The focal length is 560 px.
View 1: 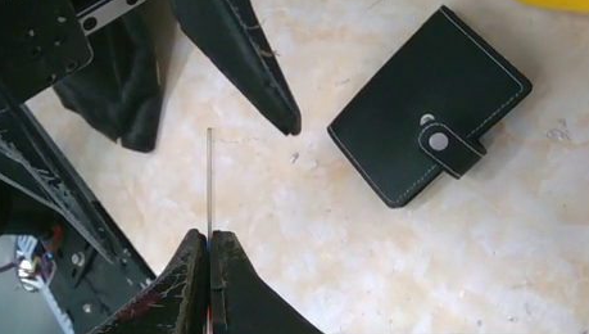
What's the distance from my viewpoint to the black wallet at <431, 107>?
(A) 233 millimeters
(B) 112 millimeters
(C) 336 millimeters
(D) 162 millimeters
C

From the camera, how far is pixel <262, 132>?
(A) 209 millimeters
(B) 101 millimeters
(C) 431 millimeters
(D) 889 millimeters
C

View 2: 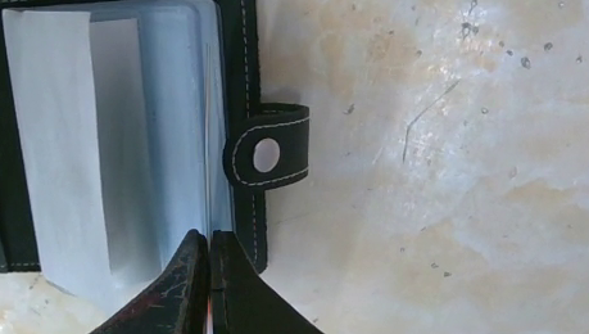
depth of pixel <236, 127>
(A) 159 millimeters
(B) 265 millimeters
A

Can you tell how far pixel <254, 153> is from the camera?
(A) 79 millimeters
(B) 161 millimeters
B

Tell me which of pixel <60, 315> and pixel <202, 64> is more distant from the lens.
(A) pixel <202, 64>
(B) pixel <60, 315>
B

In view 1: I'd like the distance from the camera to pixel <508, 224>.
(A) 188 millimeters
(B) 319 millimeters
B

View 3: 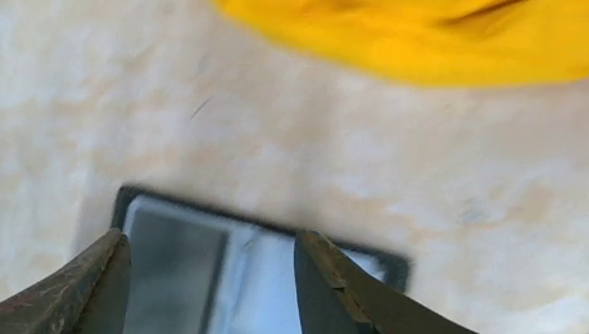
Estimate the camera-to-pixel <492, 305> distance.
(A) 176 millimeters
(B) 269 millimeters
B

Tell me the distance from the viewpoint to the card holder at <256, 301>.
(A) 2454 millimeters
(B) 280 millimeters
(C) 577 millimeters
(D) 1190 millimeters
B

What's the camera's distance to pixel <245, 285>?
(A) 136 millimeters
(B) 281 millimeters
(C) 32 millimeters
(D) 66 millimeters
B

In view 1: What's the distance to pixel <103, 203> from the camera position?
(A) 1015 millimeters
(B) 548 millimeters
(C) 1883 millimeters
B

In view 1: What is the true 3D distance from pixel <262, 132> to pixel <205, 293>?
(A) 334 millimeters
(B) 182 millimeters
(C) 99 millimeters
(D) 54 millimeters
A

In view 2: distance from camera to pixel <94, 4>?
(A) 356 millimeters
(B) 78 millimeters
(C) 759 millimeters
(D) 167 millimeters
D

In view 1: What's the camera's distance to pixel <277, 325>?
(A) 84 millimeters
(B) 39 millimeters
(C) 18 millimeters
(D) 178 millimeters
A

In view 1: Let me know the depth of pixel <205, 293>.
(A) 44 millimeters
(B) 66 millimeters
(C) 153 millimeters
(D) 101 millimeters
D

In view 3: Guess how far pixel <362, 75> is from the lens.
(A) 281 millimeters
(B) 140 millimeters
A

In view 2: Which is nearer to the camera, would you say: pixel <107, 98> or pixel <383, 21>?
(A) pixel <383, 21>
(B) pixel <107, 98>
B

